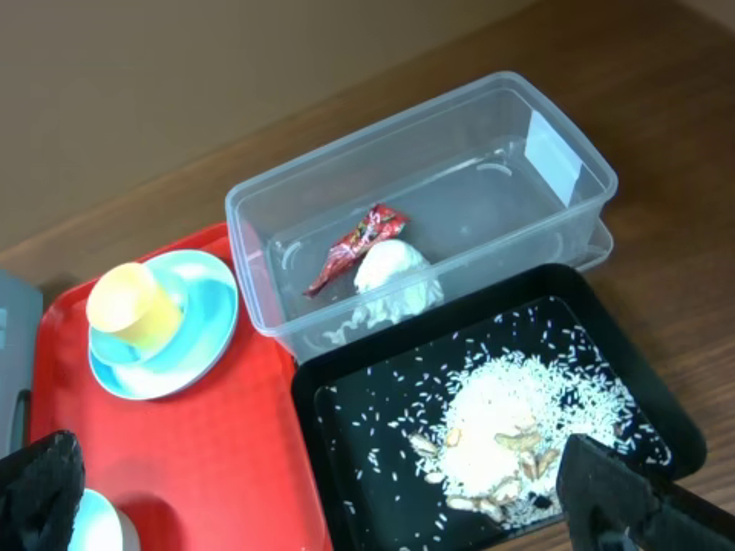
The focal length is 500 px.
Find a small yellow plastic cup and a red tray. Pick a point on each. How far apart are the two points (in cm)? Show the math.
Small yellow plastic cup: pixel (132, 311), depth ≈ 46.8 cm
Red tray: pixel (193, 453), depth ≈ 47.2 cm
Difference across the image ≈ 14.7 cm
Depth difference = 47.2 - 46.8 = 0.4 cm
Distance = √(difference across the image² + depth difference²) = √(14.7² + 0.4²) = 14.7 cm
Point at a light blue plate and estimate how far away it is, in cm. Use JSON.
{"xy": [149, 380], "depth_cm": 52.0}
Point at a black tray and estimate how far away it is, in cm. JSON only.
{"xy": [346, 380], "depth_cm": 46.6}
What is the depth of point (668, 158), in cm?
49.6
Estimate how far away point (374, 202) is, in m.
0.562
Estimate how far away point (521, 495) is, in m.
0.374
